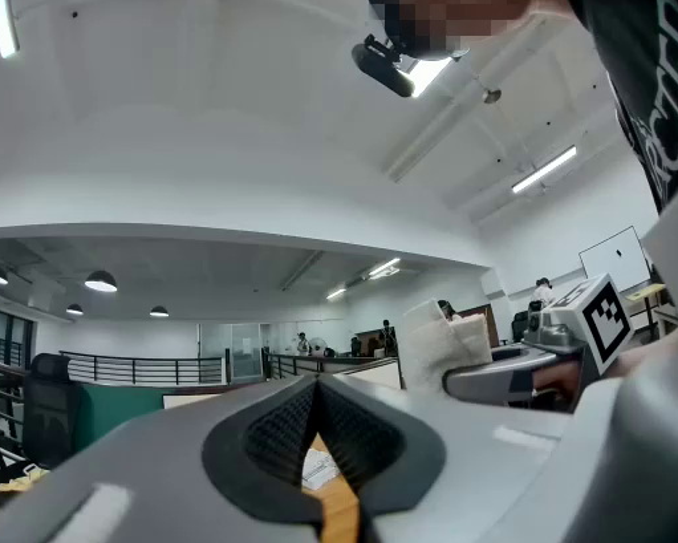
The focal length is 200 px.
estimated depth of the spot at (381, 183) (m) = 2.8
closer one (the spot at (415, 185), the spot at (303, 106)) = spot at (303, 106)
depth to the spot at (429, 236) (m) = 3.0
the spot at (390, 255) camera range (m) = 2.6
